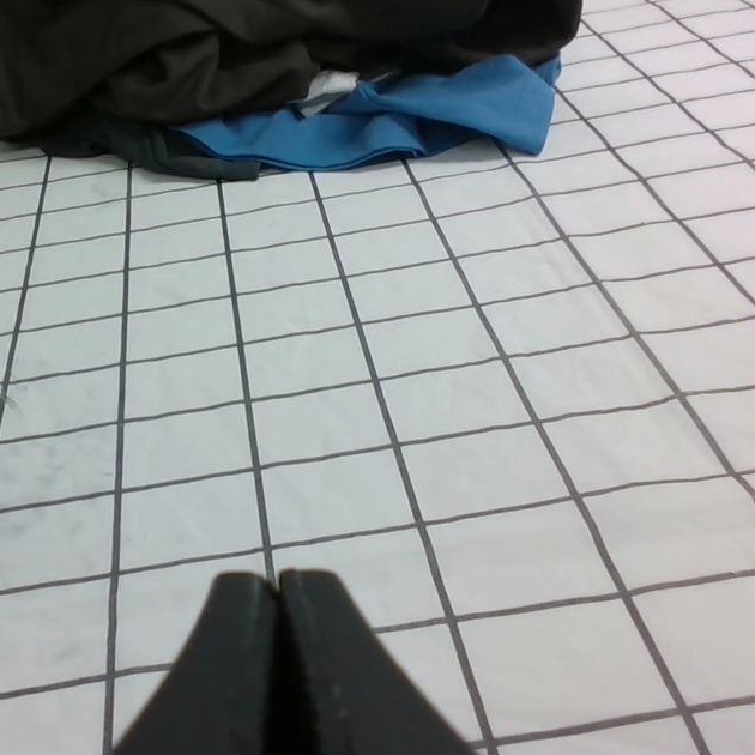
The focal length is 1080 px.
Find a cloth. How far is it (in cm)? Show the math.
Position in the image: (412, 116)
Opposite edges: (183, 133), (553, 101)
Size in pixels = sqrt((553 - 183)**2 + (133 - 101)**2) = 371 px
Physical size ~ 19.4 cm
Distance = focal length * physical size / size in pixels = 1080 * 19.4 / 371 = 56.5 cm
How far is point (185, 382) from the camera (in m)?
0.424
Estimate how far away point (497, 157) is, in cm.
54.6
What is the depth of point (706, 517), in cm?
32.7
